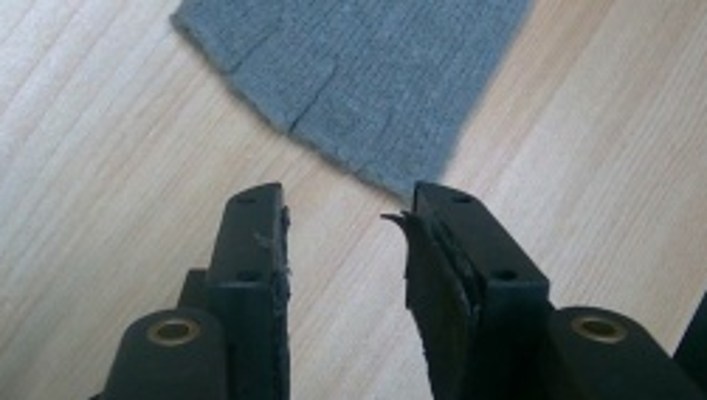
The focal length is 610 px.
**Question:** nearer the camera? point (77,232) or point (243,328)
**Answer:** That's point (243,328).

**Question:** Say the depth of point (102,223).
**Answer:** I'd estimate 166 millimetres.

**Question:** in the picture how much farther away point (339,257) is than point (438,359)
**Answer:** I'd say 90 millimetres.

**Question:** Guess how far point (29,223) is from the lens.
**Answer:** Roughly 161 millimetres from the viewpoint.

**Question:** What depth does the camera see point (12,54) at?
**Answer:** Approximately 170 millimetres.

